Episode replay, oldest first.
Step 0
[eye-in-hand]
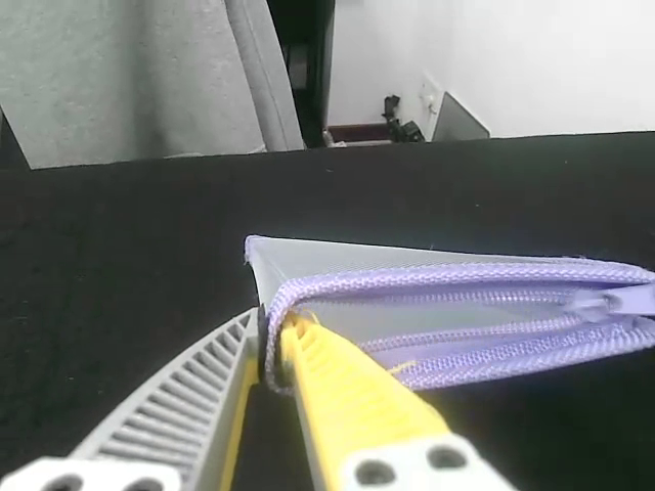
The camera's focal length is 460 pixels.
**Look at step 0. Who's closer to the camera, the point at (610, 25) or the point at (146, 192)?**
The point at (146, 192).

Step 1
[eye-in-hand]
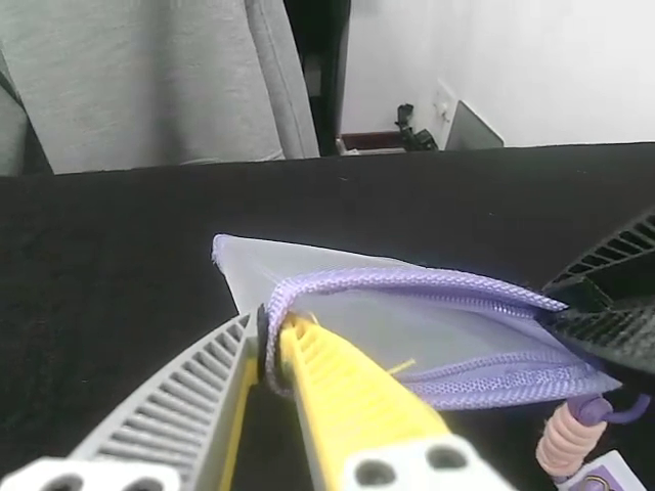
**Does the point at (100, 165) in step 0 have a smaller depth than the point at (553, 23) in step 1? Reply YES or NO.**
YES.

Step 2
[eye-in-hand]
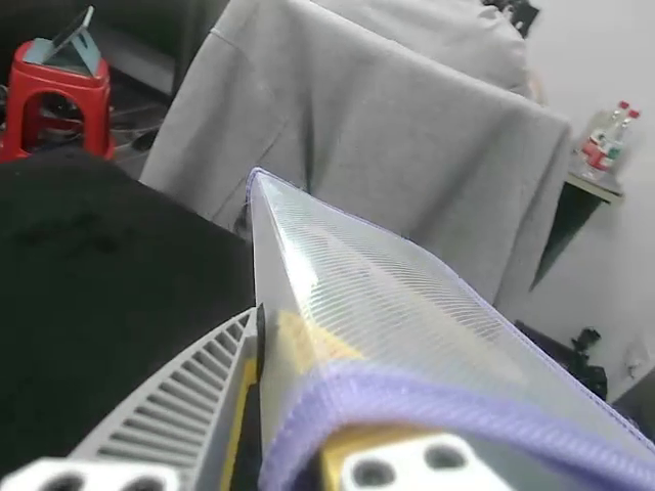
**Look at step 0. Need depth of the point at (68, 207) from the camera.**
37.1 centimetres.

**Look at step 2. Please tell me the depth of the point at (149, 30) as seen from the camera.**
220.6 centimetres.

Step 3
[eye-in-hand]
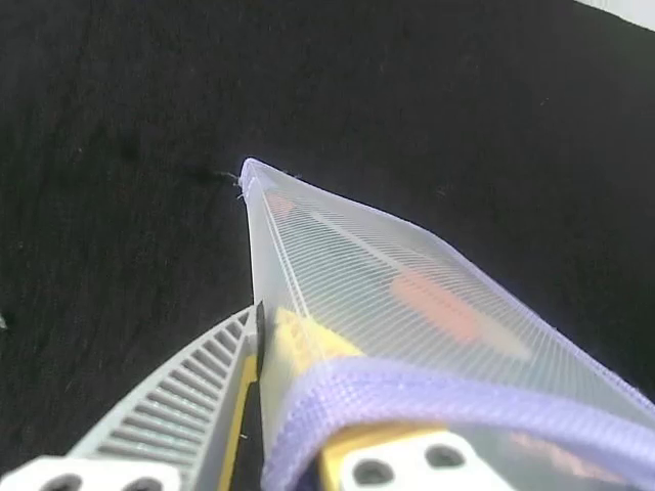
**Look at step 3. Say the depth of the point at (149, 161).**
26.9 centimetres.

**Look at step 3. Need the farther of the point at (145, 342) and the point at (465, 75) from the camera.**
The point at (465, 75).

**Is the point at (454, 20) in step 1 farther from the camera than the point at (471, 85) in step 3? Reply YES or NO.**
YES.

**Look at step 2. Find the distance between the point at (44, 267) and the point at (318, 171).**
41.1 centimetres.

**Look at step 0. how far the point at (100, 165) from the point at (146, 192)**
6.2 centimetres.

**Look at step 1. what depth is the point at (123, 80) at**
53.7 centimetres.

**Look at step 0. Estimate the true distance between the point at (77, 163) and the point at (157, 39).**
17.2 centimetres.

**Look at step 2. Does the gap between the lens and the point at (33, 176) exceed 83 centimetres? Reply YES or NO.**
NO.

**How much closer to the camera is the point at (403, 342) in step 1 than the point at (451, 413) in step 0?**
10.8 centimetres.

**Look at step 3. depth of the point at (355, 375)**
9.7 centimetres.

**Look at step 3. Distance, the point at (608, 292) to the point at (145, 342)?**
30.7 centimetres.

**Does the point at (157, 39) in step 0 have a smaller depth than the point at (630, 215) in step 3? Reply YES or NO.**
NO.

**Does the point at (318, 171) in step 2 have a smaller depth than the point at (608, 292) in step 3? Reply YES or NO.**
NO.

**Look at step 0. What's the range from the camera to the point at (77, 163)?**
53.8 centimetres.

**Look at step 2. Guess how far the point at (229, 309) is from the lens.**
43.2 centimetres.

